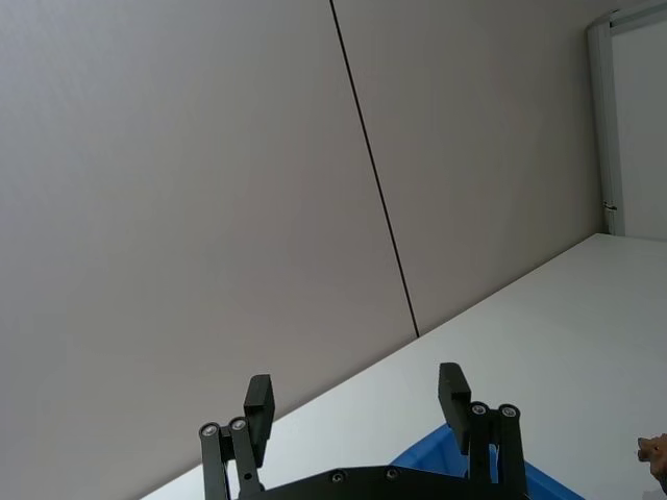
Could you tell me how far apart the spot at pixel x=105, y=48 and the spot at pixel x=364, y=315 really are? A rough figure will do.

43 centimeters.

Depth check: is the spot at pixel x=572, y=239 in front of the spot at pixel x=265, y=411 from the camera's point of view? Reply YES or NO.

NO.

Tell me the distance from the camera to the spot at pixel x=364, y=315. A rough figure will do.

57 centimeters.

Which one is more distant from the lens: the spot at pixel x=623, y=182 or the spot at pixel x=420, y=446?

The spot at pixel x=623, y=182.

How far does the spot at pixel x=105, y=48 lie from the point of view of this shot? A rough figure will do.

39 centimeters.

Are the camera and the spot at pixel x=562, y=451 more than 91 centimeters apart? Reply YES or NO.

NO.

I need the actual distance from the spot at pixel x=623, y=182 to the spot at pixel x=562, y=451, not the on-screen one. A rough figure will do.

51 centimeters.

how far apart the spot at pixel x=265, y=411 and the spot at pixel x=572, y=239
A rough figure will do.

74 centimeters.

